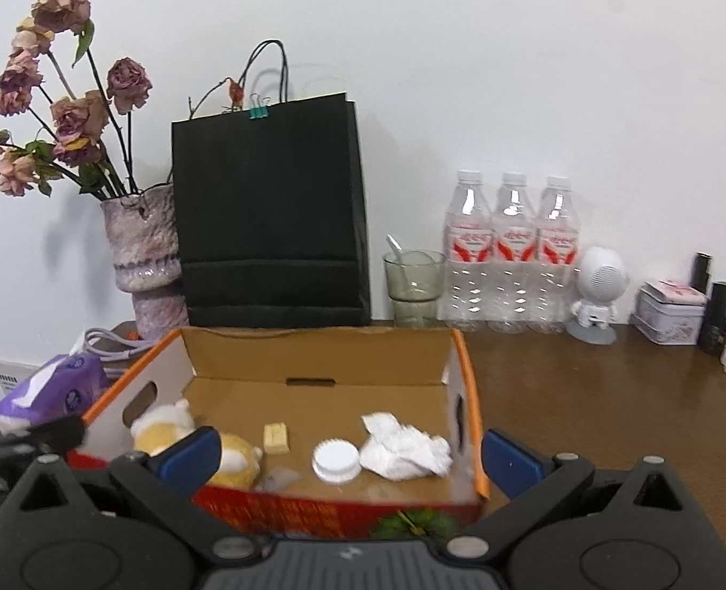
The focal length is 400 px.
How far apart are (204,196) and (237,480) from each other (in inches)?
14.63

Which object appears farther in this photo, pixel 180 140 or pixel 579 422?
pixel 180 140

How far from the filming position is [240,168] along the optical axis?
47.8cm

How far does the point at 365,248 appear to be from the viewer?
536mm

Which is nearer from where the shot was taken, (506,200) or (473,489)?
(473,489)

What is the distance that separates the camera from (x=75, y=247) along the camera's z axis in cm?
67.7

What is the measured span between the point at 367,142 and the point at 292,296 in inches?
9.60

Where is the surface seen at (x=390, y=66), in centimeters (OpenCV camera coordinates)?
(4.0, -32.5, 49.9)

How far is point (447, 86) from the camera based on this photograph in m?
0.499

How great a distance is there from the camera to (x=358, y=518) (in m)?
0.216

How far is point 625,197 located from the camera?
0.507 meters

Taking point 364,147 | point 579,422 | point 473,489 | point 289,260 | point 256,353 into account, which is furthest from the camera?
point 364,147

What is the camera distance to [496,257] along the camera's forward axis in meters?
0.524

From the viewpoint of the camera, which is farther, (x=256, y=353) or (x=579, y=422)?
(x=256, y=353)

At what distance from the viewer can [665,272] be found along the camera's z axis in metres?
0.533

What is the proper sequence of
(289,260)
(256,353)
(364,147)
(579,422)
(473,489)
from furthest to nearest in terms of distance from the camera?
(364,147) > (289,260) > (256,353) > (579,422) > (473,489)

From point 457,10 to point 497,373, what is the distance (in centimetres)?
50.6

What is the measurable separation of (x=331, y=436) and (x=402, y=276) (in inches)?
9.64

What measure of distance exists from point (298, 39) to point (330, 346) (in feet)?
1.461

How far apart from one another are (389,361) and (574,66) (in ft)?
1.639

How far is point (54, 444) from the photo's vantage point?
5.59 inches

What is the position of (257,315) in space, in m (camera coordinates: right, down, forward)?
(-0.145, 0.027, 0.532)

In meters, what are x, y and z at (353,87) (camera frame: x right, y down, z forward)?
(-0.012, -0.300, 0.518)
